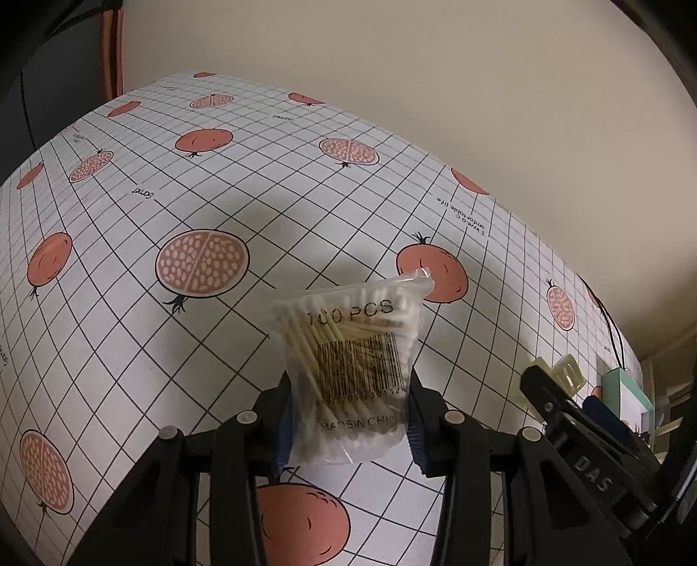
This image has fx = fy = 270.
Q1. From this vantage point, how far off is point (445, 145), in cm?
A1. about 36.7 cm

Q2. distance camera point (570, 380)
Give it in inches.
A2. about 5.5 in

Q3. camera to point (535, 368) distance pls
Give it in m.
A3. about 0.128 m

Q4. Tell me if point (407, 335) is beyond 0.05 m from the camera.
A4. yep

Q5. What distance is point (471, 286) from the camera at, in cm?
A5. about 22.1 cm

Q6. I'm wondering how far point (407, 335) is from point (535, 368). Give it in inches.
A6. about 3.9 in

